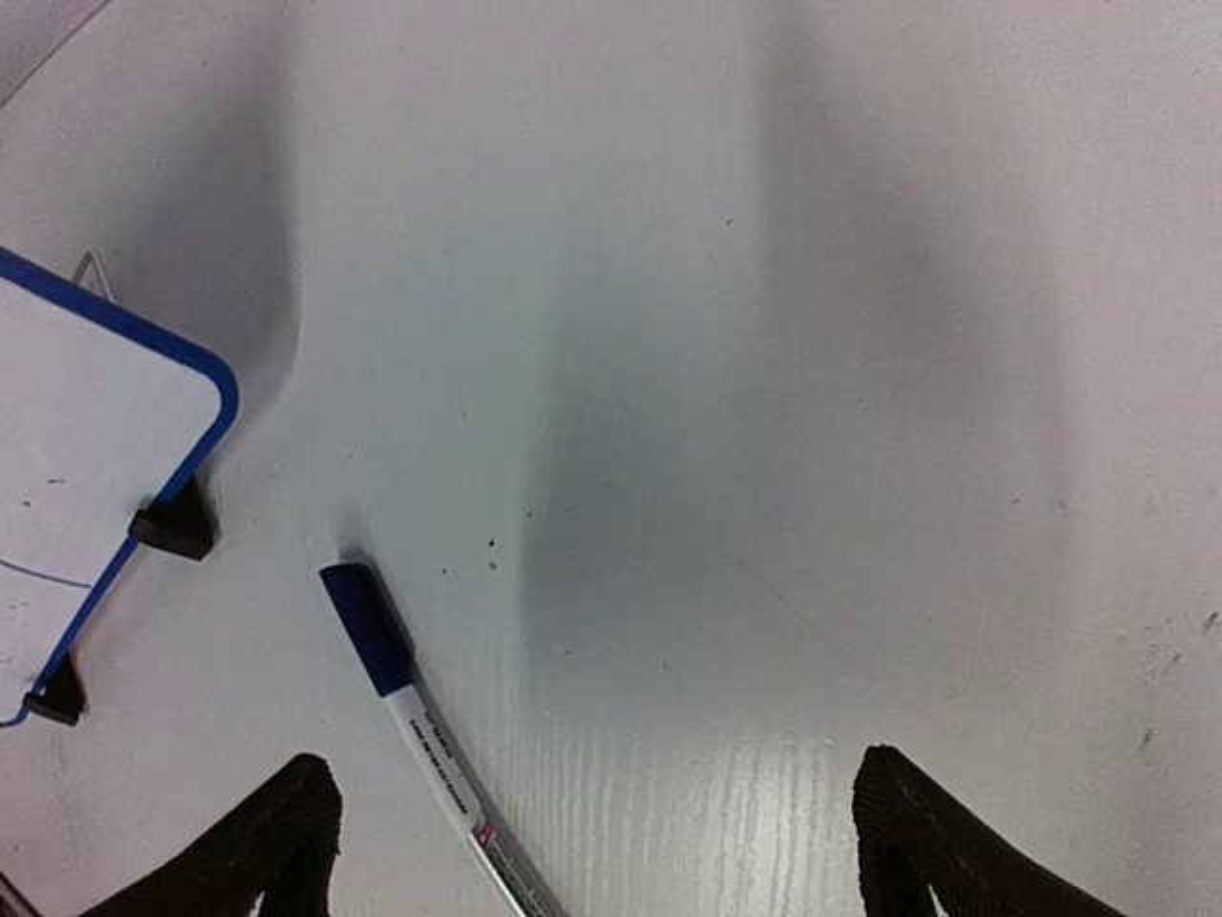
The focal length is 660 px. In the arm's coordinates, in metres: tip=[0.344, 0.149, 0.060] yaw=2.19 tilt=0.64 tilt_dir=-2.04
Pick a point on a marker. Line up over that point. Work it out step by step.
Marker: at (411, 715)
Where the gripper would land: (692, 694)
Error right in the image: about -0.083 m
Error up in the image: about -0.015 m
Image right, in the arm's axes = (cos(yaw), sin(yaw)) = (cos(2.19), sin(2.19)) = (-0.580, 0.814)
Image up, in the arm's axes = (-sin(yaw), cos(yaw)) = (-0.814, -0.580)
Move = error right * image right + error up * image up = -0.083 * (-0.580, 0.814) + (-0.015) * (-0.814, -0.580) = (0.060, -0.059) m
New position = tip + move = (0.344, 0.149) + (0.060, -0.059) = (0.404, 0.090) m
Length of the move = sqrt(0.060^2 + (-0.059)^2) = 0.084 m
Already lined up (within 0.02 m)? 0.084 >= 0.02, so no
